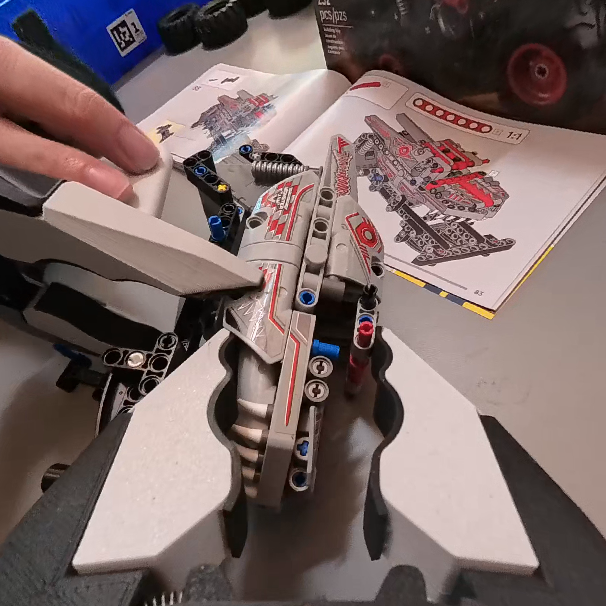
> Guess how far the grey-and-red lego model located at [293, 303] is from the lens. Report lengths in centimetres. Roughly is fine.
13
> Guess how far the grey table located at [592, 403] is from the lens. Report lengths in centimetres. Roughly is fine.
14
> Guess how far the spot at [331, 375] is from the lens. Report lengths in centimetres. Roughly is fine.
18
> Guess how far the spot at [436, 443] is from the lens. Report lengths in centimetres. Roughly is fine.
8
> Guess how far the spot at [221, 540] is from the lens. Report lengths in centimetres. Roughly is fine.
7
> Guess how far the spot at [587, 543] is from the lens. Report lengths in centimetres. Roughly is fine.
6
